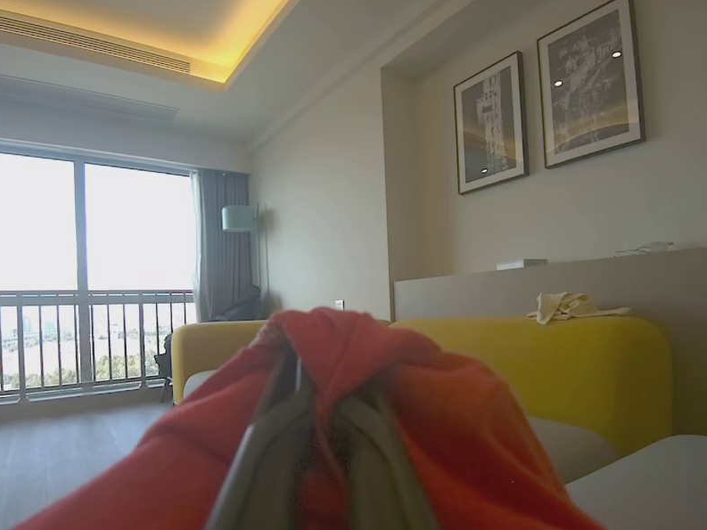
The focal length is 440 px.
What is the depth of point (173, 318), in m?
3.776
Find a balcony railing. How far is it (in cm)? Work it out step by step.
Location: (18, 344)
Edge pixels: (57, 291), (59, 390)
Size in pixels = √((59 − 57)² + (390 − 291)²) = 99 px
Physical size ≈ 74.8 cm
Distance = focal length × physical size ÷ size in pixels = 440 × 74.8 ÷ 99 = 332.4 cm
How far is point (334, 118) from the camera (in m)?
2.940
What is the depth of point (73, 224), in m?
3.424
